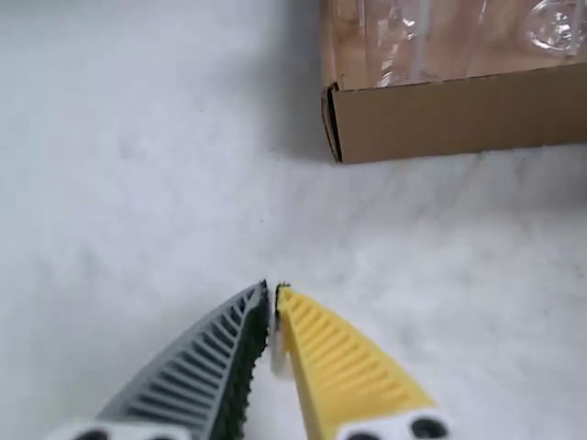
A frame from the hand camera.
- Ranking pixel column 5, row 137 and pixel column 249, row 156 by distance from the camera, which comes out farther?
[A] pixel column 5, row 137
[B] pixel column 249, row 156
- A
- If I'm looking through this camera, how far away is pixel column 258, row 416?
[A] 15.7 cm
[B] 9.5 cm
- A
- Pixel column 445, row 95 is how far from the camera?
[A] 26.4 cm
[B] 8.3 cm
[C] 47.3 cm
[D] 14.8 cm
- D
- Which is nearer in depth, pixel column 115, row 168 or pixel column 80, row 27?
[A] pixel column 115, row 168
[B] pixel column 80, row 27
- A
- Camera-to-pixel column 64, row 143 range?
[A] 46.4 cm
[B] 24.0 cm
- B
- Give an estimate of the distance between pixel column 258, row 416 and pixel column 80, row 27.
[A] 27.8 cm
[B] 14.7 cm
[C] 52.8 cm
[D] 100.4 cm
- A
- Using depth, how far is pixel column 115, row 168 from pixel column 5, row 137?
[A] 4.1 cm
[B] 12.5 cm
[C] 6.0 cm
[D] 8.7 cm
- D
